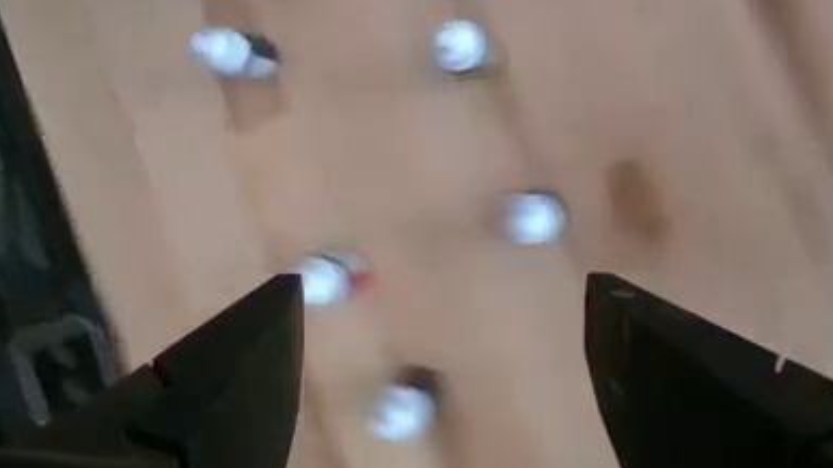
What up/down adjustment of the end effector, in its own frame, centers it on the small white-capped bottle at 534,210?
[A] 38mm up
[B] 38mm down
B

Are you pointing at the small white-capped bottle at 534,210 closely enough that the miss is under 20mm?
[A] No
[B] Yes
A

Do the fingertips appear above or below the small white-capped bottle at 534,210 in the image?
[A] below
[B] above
A

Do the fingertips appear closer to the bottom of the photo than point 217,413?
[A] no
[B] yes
A

